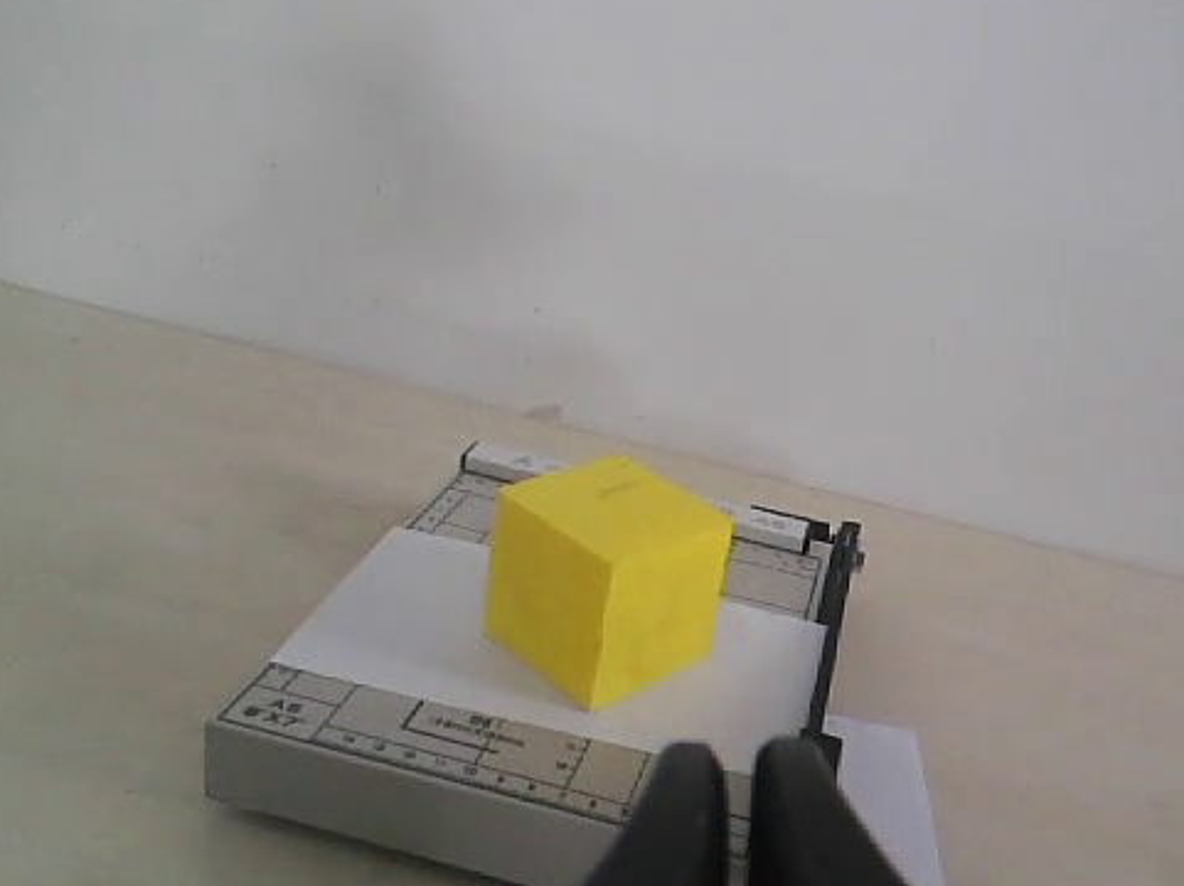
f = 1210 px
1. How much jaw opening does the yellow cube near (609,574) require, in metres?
Approximately 0.083m.
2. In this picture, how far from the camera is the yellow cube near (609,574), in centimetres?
Its depth is about 39.4cm.
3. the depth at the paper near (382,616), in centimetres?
It's roughly 45.0cm from the lens.
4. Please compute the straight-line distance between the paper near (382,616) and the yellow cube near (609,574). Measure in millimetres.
Just about 108mm.
